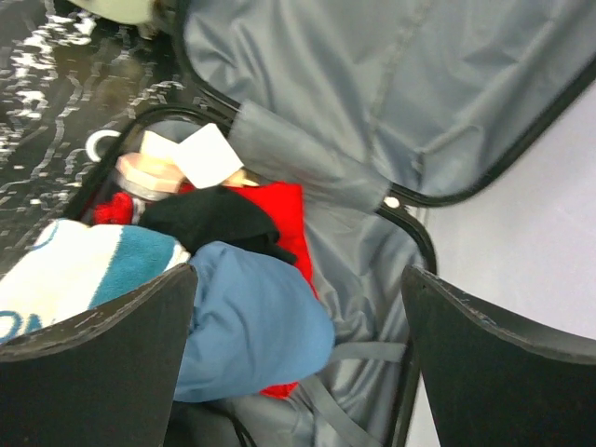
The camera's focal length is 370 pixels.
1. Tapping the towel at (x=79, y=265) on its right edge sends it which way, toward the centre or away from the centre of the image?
Away from the centre
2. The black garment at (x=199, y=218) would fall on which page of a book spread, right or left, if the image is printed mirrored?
Right
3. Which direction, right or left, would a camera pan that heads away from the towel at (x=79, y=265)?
Right
